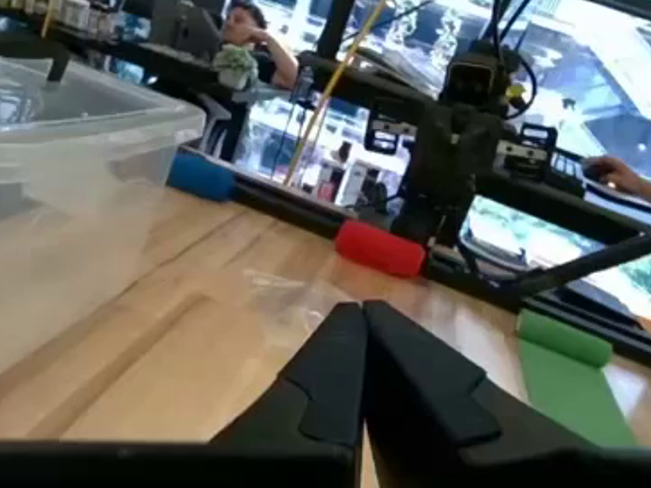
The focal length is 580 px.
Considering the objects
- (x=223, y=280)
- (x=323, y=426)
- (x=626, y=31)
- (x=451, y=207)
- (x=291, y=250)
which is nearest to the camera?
(x=323, y=426)

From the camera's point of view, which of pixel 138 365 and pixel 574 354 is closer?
pixel 138 365

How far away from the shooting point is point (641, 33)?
2463 mm

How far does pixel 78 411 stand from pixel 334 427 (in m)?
0.285

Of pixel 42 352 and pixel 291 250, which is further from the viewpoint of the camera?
pixel 291 250

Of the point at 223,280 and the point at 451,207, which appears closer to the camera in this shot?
the point at 223,280

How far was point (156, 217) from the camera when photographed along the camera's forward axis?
575 mm

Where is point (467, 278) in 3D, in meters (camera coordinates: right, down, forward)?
(0.169, 0.042, 0.710)

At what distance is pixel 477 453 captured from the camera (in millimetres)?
56

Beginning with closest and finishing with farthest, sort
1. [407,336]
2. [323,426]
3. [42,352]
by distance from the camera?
[323,426] → [407,336] → [42,352]

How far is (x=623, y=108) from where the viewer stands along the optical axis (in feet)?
8.436

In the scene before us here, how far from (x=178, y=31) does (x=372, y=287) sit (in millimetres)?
1846

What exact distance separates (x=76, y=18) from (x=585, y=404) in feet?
8.226

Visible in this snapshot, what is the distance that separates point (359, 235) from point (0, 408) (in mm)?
453

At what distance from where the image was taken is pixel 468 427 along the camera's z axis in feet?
0.202

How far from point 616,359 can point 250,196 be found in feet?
1.544

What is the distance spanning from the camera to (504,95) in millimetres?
596

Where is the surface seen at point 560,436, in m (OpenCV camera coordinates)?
(0.024, 0.020, 0.061)

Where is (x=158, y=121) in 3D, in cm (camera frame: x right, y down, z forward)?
(-10.3, -7.5, 34.9)

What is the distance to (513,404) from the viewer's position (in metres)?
0.068

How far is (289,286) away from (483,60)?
29.9cm

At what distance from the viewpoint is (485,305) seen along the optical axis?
2.232ft

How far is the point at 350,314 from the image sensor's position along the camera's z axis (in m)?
0.099
